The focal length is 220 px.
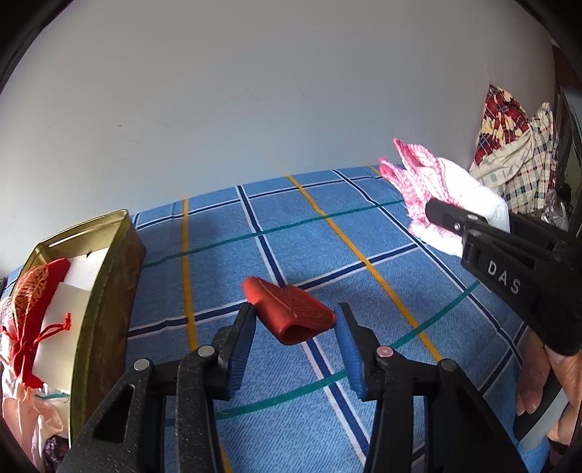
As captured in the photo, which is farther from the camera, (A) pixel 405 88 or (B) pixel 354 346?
(A) pixel 405 88

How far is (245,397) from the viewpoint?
0.113 meters

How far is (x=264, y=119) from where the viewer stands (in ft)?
0.877

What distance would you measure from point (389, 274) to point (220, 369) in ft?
0.538

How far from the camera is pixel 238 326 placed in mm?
92

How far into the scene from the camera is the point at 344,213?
0.847 feet

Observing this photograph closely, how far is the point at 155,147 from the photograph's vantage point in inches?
9.04

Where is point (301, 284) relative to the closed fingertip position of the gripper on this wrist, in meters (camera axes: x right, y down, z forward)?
(0.007, -0.007, 0.051)

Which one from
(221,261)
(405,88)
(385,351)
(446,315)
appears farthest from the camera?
(405,88)

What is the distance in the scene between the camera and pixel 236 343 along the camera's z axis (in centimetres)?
8.1

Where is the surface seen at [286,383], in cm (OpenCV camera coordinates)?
(-0.4, 8.2, 12.2)

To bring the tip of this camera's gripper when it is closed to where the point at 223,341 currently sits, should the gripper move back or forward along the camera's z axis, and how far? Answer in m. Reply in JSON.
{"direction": "back", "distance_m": 0.049}

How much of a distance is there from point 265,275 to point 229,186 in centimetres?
18.2

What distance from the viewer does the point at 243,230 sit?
0.234 m

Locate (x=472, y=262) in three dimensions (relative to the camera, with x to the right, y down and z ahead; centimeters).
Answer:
(8.3, 0.6, 7.9)

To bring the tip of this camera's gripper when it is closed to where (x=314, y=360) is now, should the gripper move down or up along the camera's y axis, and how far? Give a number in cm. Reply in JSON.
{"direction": "down", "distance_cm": 3.7}

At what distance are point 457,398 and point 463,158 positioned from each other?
2.314ft

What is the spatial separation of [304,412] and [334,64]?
393 millimetres

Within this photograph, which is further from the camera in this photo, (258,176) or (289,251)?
(258,176)

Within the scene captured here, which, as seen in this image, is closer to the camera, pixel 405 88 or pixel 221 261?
pixel 221 261

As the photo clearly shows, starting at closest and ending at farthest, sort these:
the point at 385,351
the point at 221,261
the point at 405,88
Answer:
the point at 385,351, the point at 221,261, the point at 405,88

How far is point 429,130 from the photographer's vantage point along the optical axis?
375 mm

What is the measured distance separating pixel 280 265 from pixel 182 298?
9.1 cm

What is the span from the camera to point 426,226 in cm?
13.8

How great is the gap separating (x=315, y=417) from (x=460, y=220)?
0.147 meters

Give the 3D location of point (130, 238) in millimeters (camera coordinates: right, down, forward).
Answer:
(-161, -12, 179)

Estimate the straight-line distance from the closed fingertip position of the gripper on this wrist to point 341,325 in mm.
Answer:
38
